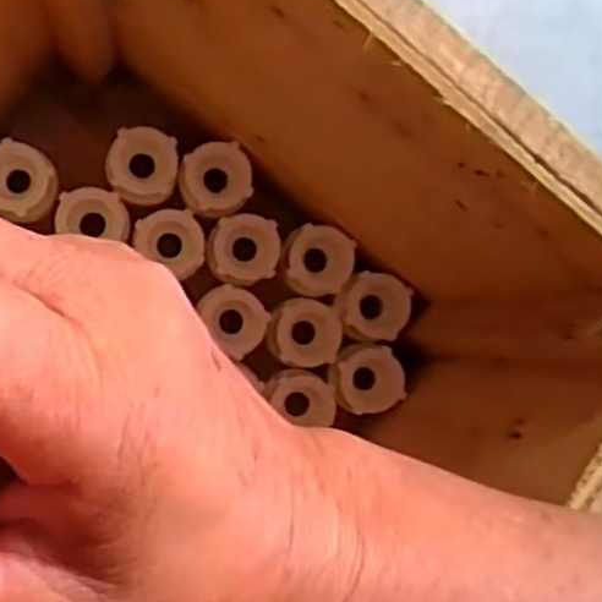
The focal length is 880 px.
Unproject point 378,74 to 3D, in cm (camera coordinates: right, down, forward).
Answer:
(2.6, -7.5, 29.7)

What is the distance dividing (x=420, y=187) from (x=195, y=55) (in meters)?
0.13

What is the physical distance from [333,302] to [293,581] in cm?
34.2

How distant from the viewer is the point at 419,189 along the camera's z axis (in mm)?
368

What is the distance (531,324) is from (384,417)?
156 mm

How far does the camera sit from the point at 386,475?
0.692ft

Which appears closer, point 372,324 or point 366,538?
point 366,538

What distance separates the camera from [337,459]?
20.6cm

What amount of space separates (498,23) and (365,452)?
454mm

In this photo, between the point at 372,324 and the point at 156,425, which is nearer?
the point at 156,425

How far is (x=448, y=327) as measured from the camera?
46.6cm

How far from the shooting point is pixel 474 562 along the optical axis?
20.7cm

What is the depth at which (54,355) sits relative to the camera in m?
0.13

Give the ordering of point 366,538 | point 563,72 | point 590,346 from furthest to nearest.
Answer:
point 563,72, point 590,346, point 366,538

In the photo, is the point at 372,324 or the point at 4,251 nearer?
the point at 4,251

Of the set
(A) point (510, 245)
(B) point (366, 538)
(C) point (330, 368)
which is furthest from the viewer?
(C) point (330, 368)

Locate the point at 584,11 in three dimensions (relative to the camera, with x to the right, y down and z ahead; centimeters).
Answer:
(18.7, -19.2, 60.1)

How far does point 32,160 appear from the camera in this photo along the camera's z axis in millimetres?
459

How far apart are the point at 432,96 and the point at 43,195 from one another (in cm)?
25.3

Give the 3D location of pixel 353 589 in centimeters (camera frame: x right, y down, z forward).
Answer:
(1.1, 6.2, 18.7)

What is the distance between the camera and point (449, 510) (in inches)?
8.51

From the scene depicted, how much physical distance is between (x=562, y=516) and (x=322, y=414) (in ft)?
0.86

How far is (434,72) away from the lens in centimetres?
27.5
